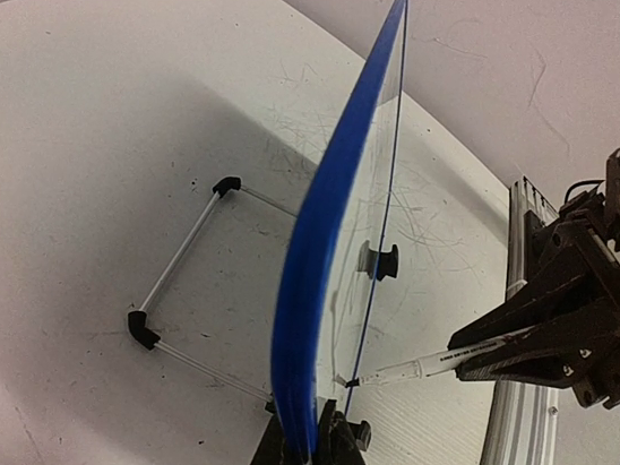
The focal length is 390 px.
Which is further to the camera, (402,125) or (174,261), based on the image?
(402,125)

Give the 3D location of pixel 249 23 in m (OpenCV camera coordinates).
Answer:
(-0.092, -0.318, 0.523)

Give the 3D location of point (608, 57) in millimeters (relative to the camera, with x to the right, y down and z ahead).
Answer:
(512, -300, 476)

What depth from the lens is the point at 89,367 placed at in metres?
0.189

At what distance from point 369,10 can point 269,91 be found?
35.1cm

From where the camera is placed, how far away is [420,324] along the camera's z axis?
343 mm

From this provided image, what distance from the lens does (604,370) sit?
15.3 centimetres

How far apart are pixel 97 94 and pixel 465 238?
0.451 metres

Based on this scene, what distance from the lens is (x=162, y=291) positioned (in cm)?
24.0

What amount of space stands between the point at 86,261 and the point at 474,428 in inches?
13.74

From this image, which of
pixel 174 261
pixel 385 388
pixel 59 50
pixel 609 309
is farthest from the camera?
pixel 59 50

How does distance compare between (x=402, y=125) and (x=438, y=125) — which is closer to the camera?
(x=402, y=125)

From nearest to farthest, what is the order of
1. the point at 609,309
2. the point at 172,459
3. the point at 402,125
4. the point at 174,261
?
the point at 609,309 → the point at 172,459 → the point at 174,261 → the point at 402,125

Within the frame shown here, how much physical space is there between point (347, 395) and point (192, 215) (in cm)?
17.8

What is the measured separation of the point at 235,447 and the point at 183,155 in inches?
9.16

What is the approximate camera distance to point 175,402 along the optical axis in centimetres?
20.4

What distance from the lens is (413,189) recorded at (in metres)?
0.469

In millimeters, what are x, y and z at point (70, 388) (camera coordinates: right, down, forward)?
(-134, 88, 176)

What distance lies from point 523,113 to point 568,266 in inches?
22.21

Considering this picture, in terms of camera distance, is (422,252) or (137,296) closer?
(137,296)

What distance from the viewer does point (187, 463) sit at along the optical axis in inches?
7.32

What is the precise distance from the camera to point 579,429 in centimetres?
37.3

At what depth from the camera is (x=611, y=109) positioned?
20.41 inches
